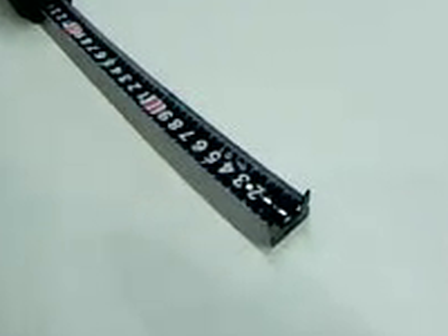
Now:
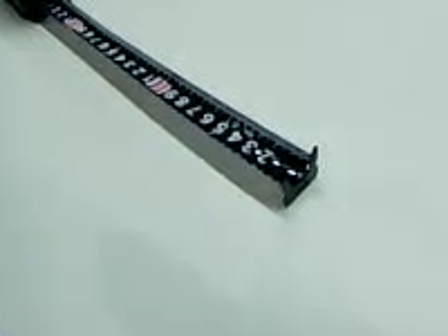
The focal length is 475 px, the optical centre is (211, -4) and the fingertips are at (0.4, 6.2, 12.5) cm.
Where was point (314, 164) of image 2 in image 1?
[306, 206]
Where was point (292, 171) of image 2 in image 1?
[282, 211]
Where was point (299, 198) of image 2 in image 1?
[287, 237]
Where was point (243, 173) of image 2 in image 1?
[232, 208]
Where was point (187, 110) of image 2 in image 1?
[179, 135]
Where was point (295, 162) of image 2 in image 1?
[286, 202]
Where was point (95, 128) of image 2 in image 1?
[86, 143]
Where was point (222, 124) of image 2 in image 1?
[215, 153]
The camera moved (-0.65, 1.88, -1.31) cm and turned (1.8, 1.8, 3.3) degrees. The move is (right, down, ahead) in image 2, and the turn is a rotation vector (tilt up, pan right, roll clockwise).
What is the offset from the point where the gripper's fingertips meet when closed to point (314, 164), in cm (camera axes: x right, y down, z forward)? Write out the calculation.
In image 1: (306, 206)
Lens distortion: too large to triangulate
Estimated depth ~ 20.4 cm
Right of the camera ~ 4.7 cm
Down from the camera ~ 7.7 cm
Offset = (right, down, depth) - fingertips = (4.7, 7.7, 20.4) - (0.4, 6.2, 12.5) = (4.3, 1.5, 7.9) cm
Between the fingers? no
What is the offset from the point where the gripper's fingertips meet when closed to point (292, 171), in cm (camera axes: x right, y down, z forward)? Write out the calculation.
In image 1: (282, 211)
Lens distortion: too large to triangulate
Estimated depth ~ 20.1 cm
Right of the camera ~ 3.6 cm
Down from the camera ~ 7.9 cm
Offset = (right, down, depth) - fingertips = (3.6, 7.9, 20.1) - (0.4, 6.2, 12.5) = (3.2, 1.7, 7.6) cm
Between the fingers? no
